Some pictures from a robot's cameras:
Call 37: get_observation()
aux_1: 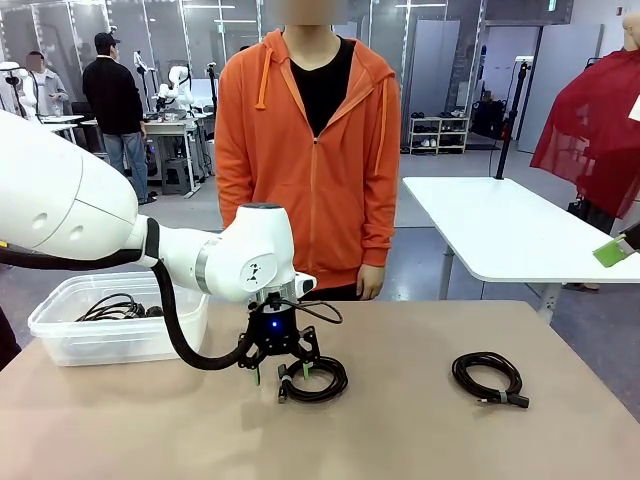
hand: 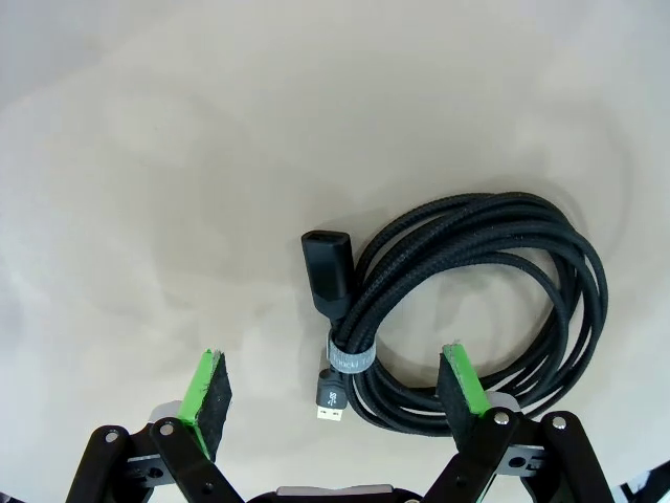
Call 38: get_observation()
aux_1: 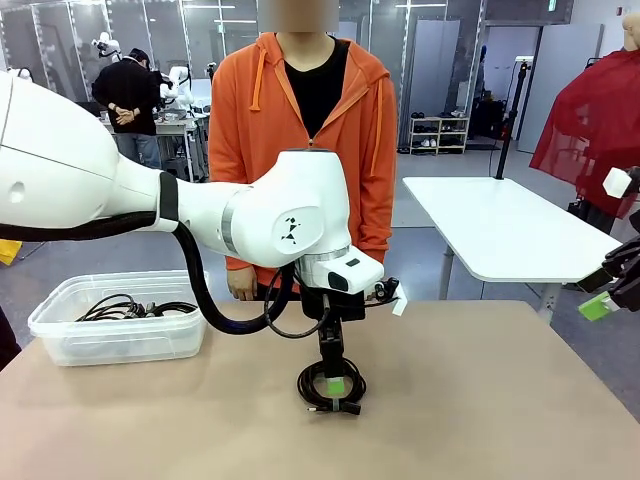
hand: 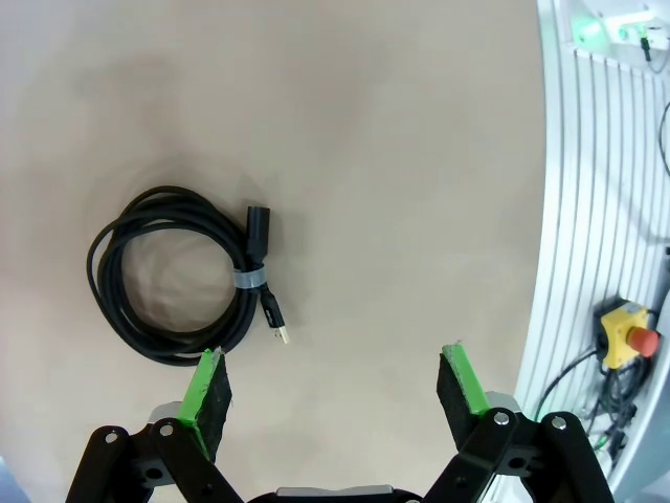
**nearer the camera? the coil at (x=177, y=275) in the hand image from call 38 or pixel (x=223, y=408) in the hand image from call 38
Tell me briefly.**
Looks like pixel (x=223, y=408) in the hand image from call 38.

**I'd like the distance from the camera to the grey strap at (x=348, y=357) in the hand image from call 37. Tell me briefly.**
Depth: 0.142m.

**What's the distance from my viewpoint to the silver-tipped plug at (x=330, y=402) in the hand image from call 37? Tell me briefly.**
0.165m from the camera.

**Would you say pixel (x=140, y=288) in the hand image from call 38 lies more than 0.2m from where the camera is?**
yes

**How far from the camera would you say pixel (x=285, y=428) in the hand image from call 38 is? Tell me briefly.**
Its depth is about 0.300m.

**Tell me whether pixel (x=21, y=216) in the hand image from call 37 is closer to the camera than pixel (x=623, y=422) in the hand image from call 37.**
yes

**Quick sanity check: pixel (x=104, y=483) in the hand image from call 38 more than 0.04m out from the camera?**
yes

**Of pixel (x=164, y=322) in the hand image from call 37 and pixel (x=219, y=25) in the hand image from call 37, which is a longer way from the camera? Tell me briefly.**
It's pixel (x=164, y=322) in the hand image from call 37.

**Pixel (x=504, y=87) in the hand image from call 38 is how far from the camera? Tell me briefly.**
Approximately 0.238m.

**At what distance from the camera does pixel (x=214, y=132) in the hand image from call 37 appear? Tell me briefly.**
It's about 0.120m away.

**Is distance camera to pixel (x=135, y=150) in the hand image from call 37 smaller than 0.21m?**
yes

